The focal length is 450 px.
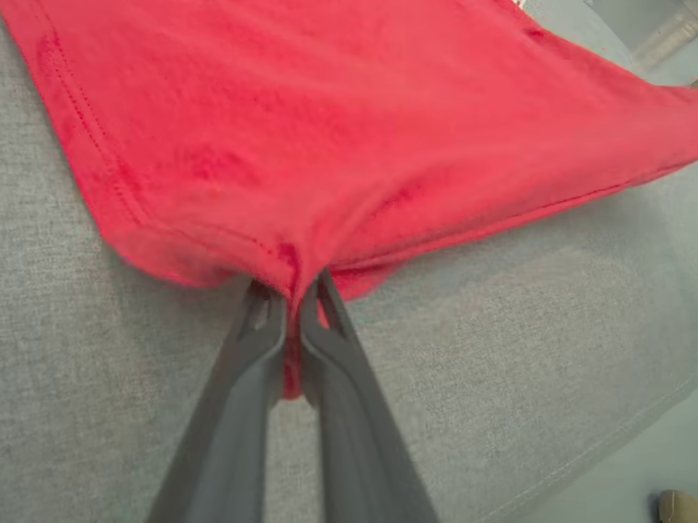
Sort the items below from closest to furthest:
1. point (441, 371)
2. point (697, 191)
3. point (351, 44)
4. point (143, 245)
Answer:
1. point (143, 245)
2. point (441, 371)
3. point (351, 44)
4. point (697, 191)

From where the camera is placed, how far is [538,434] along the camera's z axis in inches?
9.72

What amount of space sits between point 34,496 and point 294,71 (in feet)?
0.69

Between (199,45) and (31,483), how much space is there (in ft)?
0.62

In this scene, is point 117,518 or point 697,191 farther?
point 697,191

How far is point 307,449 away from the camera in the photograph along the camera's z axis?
0.16 meters

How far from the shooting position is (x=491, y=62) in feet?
1.13

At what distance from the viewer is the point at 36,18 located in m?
0.16

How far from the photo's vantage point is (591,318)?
29.8 cm

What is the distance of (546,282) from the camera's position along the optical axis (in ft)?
0.92

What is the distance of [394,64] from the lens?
281 millimetres

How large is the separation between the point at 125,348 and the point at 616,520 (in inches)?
35.02

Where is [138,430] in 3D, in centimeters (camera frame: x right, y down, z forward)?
(-6.6, 5.4, 13.4)

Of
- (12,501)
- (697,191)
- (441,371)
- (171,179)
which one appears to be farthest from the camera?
(697,191)

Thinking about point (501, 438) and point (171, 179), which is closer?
point (171, 179)

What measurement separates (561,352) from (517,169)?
0.350 ft

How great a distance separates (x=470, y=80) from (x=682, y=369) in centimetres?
26.1

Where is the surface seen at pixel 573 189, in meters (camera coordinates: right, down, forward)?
(0.127, -0.041, 0.275)

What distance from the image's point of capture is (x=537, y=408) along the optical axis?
0.25 meters

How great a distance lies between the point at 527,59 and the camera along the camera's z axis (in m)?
0.37

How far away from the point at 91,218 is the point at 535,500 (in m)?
0.24

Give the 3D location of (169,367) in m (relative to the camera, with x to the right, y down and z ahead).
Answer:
(-0.060, 0.036, 0.144)

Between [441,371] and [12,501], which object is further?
[441,371]
